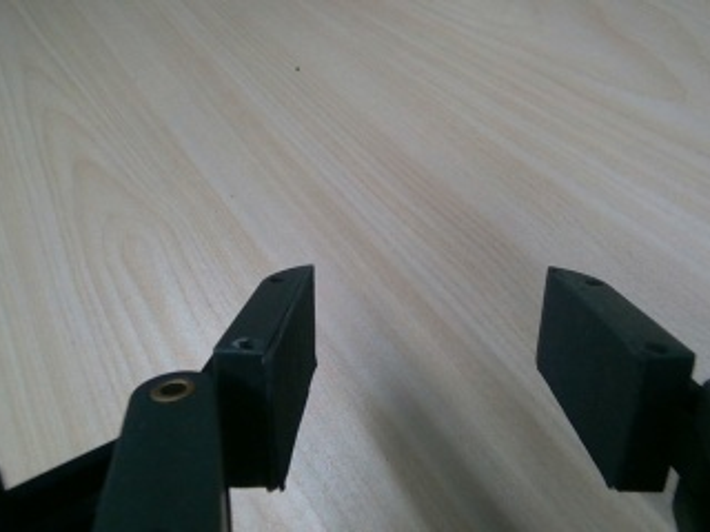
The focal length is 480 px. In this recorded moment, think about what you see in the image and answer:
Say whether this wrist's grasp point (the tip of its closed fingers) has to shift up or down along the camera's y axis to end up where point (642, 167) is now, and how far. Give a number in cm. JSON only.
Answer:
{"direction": "up", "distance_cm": 3.6}

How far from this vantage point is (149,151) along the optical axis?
0.630 feet

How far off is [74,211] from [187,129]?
5.2cm

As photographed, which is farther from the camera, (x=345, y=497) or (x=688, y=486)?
(x=345, y=497)

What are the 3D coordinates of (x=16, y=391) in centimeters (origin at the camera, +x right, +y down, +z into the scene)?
(-10.5, 3.9, 15.6)

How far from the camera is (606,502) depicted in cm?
10.3

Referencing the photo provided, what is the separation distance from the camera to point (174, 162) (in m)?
0.186

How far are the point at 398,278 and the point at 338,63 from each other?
0.098m

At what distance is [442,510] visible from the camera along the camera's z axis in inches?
4.36

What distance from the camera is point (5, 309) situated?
0.566 ft

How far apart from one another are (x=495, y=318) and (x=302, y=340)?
0.206 feet

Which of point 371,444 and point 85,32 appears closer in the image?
point 371,444

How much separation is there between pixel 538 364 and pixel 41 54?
269 mm

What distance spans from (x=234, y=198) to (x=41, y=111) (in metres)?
0.119

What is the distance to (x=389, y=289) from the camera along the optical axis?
14.0 centimetres

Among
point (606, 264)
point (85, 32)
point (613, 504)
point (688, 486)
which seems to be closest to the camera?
point (688, 486)

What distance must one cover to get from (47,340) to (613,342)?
0.167 metres

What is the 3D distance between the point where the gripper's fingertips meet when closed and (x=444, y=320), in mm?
24

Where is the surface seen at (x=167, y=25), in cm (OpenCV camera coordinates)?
(-8.7, -11.3, 22.9)

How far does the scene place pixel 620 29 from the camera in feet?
0.533

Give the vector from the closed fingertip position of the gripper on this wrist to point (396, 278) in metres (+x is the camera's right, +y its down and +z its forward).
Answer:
(-0.003, -0.003, 0.029)

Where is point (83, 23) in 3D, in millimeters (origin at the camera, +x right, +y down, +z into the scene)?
(-136, -122, 247)

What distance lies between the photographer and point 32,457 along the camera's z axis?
143 millimetres

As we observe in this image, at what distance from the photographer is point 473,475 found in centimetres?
11.2

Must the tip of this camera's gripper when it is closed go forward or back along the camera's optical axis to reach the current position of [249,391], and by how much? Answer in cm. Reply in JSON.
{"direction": "back", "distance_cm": 4.4}

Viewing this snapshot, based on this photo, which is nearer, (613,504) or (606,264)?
(613,504)

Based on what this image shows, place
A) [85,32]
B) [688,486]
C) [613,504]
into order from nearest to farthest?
[688,486] → [613,504] → [85,32]
